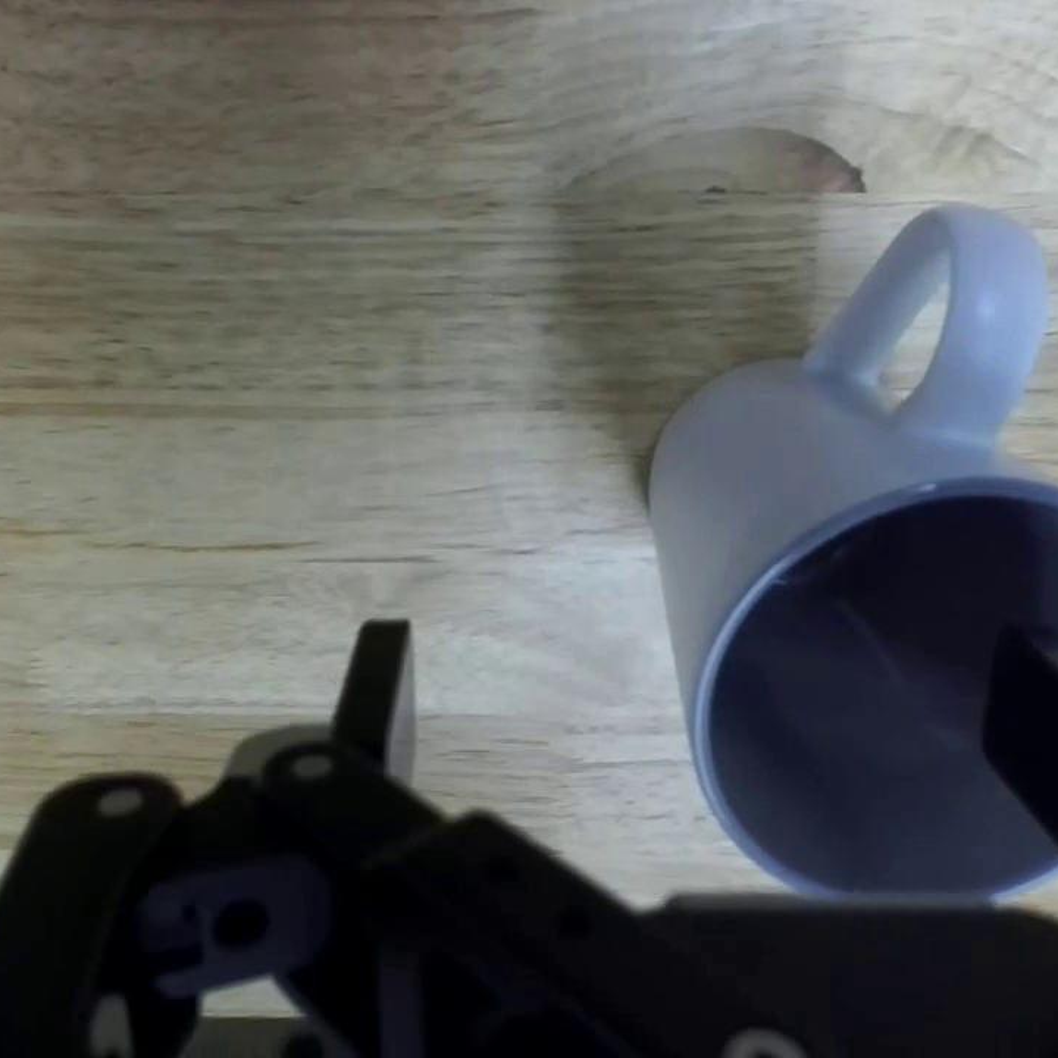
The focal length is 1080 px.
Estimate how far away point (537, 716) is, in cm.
33.1
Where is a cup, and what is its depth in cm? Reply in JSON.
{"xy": [830, 578], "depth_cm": 29.8}
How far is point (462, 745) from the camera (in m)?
0.335
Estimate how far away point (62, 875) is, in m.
0.097
